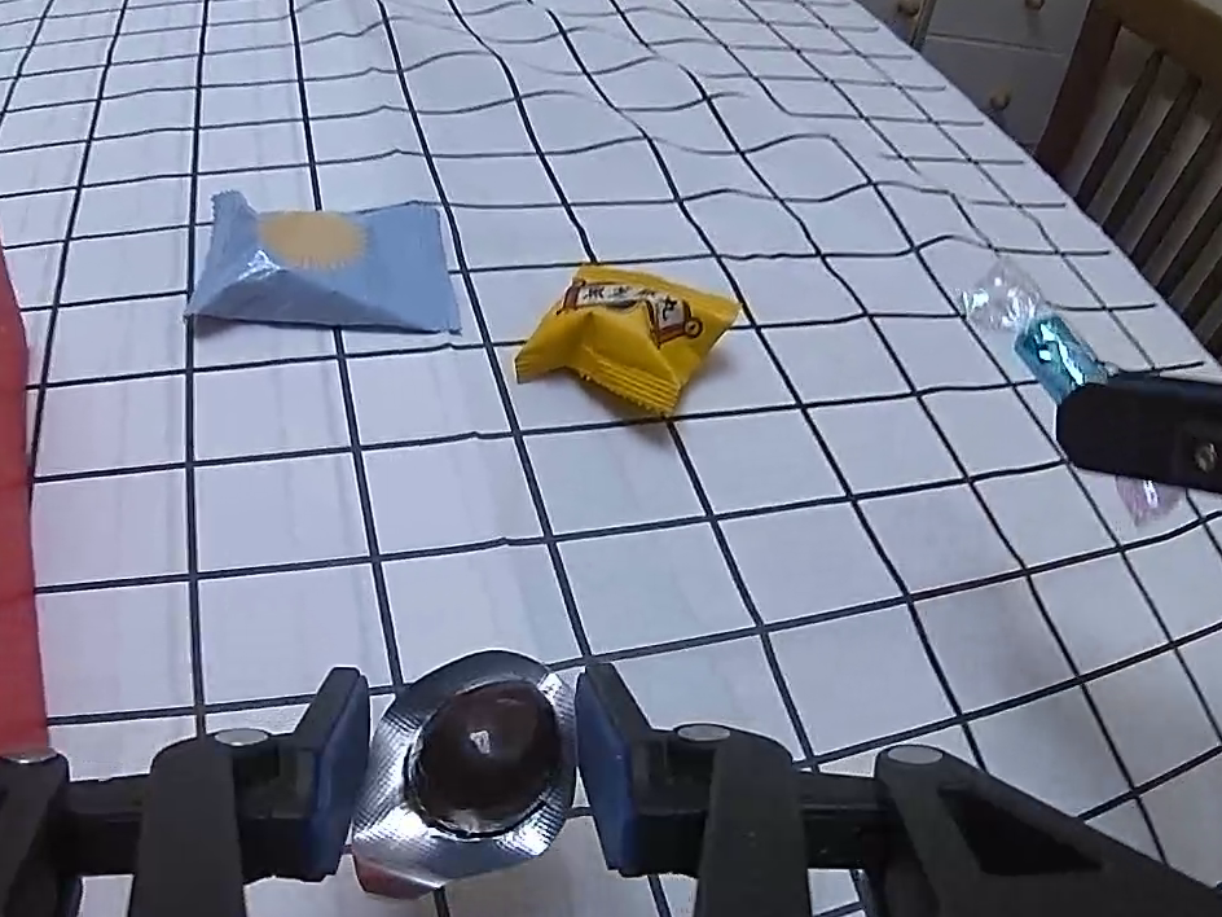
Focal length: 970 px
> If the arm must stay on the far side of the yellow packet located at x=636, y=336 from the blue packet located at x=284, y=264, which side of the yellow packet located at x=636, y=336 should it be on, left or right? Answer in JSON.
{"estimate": "right"}
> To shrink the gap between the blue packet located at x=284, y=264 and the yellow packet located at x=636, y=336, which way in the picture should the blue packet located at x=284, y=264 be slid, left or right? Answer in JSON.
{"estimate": "right"}
